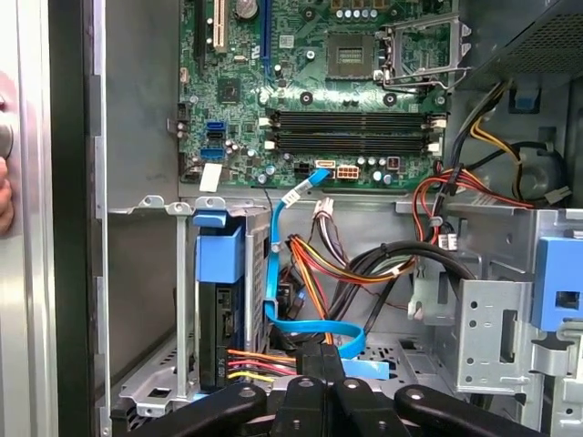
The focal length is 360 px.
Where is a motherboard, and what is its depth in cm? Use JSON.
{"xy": [284, 97], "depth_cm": 33.0}
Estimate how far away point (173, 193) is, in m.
0.342
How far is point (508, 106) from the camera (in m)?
0.321
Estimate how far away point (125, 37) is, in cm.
25.6
